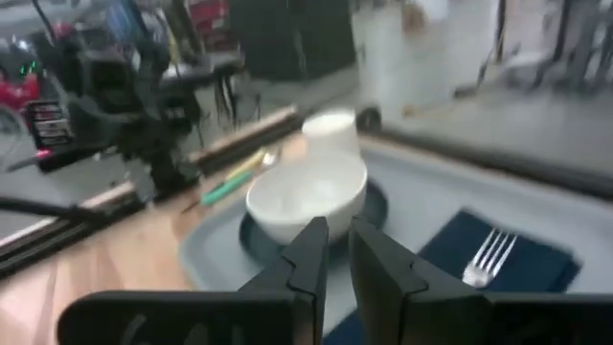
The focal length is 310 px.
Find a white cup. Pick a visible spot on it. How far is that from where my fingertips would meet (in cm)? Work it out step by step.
Where the fingertips would meet: pixel (337, 226), depth: about 10.9 cm
White cup: pixel (329, 128), depth: about 48.1 cm
Forward = object depth - fingertip depth = 48.1 - 10.9 = 37.2 cm
Right of the fingertips: about 2.3 cm
Down from the fingertips: about -8.8 cm
Total distance = sqrt(forward^2 + right^2 + down^2) = sqrt(37.2^2 + 2.3^2 + (-8.8)^2) = 38.3 cm
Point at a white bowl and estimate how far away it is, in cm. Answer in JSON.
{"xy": [311, 187], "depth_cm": 43.8}
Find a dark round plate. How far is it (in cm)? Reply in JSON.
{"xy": [261, 245], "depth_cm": 39.2}
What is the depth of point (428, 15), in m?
4.495
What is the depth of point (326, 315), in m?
0.307
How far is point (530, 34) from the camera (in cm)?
332.9
